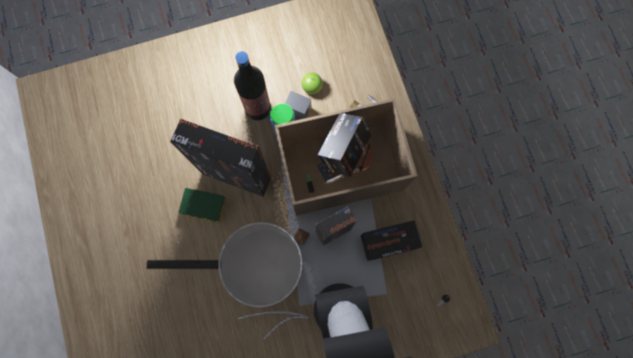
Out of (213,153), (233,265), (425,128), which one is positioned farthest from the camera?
(425,128)

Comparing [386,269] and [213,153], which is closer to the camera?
[213,153]

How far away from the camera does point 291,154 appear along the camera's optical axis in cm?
130.6

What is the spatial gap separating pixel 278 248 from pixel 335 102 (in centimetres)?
43.9

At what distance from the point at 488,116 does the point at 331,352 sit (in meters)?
1.602

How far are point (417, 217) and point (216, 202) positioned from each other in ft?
1.754

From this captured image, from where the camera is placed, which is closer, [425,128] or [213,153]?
[213,153]

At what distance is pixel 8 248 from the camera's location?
108.6 centimetres

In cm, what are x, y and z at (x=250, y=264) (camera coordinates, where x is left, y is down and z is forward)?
(17.4, 22.5, 123.8)

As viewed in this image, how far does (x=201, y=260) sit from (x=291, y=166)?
352mm

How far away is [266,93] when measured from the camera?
122.6 centimetres

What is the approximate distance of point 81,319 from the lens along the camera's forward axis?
121.0cm

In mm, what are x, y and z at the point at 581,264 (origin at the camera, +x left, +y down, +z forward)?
(-1079, 351, 1959)

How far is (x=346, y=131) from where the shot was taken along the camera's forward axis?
1.120 m

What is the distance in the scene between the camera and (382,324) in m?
1.212

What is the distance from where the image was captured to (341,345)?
80.1cm

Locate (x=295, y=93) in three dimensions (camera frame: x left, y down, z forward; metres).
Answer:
(0.058, -0.230, 1.286)

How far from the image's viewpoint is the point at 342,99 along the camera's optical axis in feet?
4.422

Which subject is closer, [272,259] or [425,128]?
[272,259]

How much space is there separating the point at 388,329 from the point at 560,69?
5.144 ft

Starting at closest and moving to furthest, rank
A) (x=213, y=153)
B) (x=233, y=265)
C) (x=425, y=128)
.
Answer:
(x=213, y=153) → (x=233, y=265) → (x=425, y=128)

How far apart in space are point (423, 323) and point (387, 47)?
769mm

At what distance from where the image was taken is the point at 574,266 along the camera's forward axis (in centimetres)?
195.8
